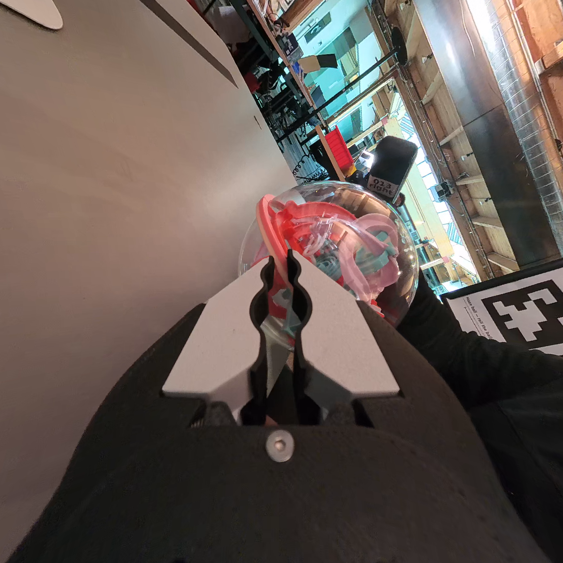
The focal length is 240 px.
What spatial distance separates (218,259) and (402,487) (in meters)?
0.257

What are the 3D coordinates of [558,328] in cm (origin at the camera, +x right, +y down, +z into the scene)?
(65.7, 11.1, 56.1)

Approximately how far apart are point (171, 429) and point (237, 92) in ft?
2.544

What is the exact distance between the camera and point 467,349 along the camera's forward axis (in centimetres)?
40.0

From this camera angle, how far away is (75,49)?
0.221 meters

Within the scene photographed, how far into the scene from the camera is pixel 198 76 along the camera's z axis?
44.2 cm

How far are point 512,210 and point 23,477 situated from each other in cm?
492.0

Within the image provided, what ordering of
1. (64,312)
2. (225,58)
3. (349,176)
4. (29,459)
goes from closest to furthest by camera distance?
(29,459)
(64,312)
(225,58)
(349,176)

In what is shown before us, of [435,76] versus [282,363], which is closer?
[282,363]

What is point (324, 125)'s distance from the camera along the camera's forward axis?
15.523ft

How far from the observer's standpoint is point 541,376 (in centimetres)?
32.1

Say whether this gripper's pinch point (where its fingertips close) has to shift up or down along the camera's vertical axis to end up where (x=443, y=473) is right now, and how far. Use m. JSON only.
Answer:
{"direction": "down", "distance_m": 0.053}

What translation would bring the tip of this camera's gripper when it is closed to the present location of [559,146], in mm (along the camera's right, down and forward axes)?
(3444, -1655, 2770)

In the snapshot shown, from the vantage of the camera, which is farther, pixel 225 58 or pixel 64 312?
pixel 225 58

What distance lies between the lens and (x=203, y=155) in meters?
0.339

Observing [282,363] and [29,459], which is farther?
[282,363]

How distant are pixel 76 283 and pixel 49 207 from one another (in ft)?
0.174

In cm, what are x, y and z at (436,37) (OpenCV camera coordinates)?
(207.2, -326.2, 315.3)

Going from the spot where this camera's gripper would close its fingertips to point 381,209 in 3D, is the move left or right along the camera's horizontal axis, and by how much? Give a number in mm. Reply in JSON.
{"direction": "right", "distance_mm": 79}

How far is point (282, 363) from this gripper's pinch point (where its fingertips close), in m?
0.188

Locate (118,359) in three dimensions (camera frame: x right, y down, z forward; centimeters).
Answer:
(-10.3, 4.9, 14.9)

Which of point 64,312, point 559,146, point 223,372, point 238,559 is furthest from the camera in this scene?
point 559,146

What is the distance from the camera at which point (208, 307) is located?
9.2 centimetres

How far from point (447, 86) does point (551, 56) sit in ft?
3.238

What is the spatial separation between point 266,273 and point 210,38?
80.8 cm

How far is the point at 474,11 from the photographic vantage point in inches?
104.08

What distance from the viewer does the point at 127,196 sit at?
205 mm
